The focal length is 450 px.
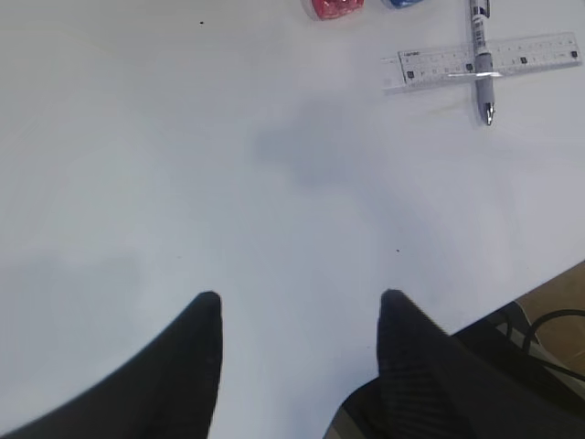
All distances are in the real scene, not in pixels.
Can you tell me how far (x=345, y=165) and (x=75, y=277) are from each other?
20.3cm

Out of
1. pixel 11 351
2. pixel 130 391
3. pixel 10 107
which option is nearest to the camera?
pixel 130 391

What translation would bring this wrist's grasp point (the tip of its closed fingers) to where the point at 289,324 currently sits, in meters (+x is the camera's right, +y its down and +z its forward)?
(-0.005, 0.051, 0.192)

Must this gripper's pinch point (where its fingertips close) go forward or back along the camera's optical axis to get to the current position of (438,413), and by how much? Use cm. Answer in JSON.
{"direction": "back", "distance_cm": 4.2}

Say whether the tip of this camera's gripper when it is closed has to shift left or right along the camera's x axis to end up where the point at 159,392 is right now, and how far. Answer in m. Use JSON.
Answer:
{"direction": "left", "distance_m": 0.024}

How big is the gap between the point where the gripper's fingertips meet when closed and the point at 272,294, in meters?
0.20

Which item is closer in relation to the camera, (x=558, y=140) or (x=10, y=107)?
(x=10, y=107)

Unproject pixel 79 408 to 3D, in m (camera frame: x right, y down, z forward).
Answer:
(-0.032, 0.031, 0.069)

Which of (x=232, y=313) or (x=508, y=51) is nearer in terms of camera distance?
(x=232, y=313)

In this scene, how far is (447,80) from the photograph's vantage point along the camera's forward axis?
34.3 cm

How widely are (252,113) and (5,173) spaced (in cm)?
17.6

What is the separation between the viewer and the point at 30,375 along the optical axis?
0.29 m

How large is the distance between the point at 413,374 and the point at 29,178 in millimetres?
308

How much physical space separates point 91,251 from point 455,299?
10.13 inches

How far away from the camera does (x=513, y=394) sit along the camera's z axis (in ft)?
0.24

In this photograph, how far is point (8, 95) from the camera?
0.32 meters

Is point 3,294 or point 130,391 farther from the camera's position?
point 3,294

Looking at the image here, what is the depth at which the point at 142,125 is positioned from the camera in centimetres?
32.7

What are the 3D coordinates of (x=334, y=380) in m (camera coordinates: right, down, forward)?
(0.028, 0.120, 0.309)

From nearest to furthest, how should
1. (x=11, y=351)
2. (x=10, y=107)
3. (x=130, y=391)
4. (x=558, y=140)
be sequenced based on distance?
(x=130, y=391) → (x=11, y=351) → (x=10, y=107) → (x=558, y=140)

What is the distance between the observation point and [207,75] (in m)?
0.34

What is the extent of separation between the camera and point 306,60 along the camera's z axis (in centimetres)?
34.6

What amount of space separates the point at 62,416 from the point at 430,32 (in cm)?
36.6

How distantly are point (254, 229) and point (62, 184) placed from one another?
137mm

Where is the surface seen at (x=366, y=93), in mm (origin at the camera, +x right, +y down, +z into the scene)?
(57, -85, 346)

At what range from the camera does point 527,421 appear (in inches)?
2.57

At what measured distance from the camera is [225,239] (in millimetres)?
318
